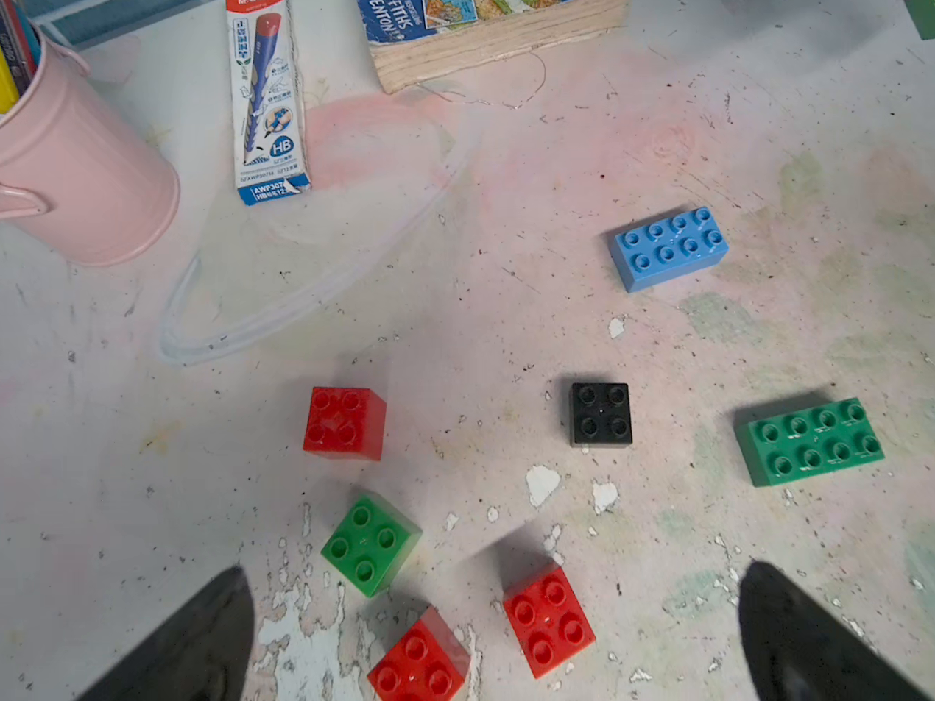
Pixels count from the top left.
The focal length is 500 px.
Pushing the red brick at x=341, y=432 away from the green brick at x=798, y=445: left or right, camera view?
left
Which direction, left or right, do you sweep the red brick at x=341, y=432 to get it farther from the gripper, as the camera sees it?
left
